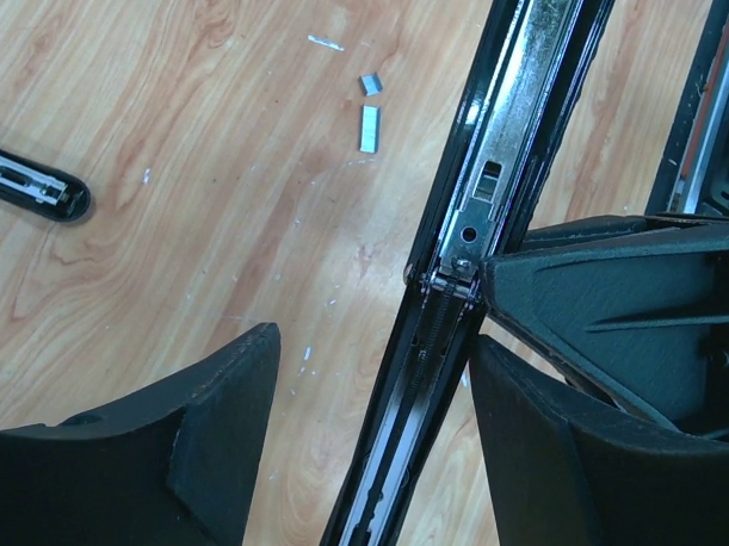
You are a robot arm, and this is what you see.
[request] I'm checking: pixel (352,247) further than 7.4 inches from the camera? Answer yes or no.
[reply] Yes.
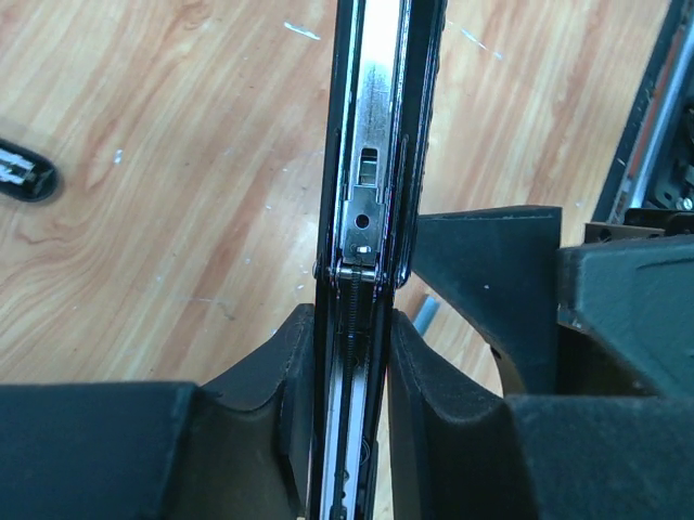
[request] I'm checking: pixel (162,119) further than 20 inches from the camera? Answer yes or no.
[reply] No.
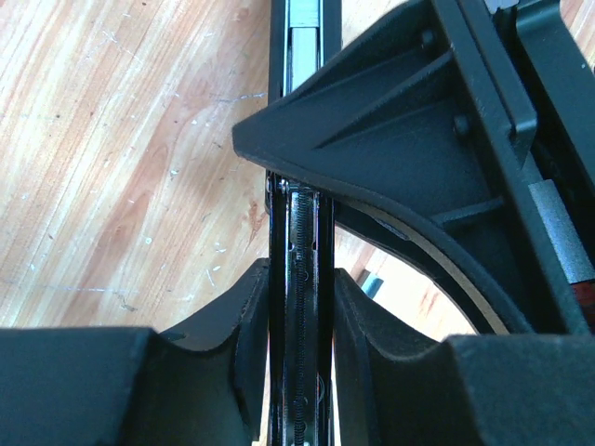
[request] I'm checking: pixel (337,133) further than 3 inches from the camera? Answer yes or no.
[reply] Yes.
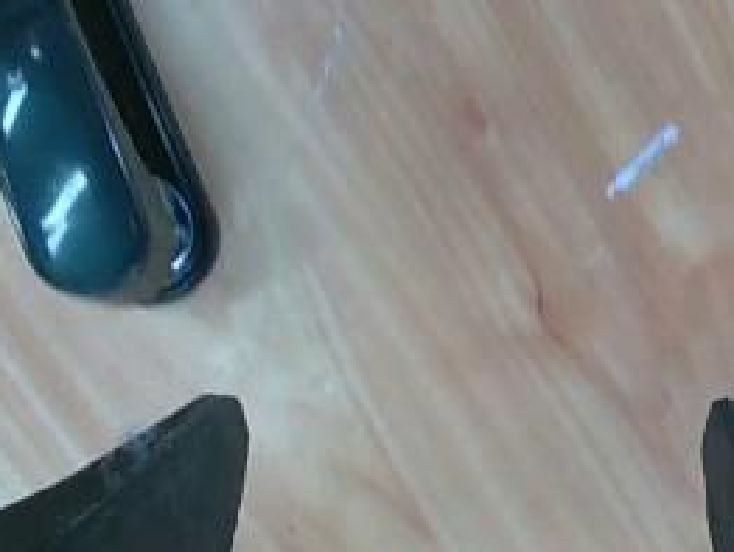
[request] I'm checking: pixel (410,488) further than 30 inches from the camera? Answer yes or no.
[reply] No.
